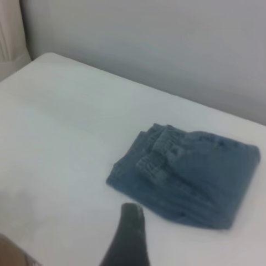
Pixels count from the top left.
What's the depth to the pants at x=188, y=175 in cm? 67.8
how wide would u say the pants at x=188, y=175 is
Measure in cm. 26.5
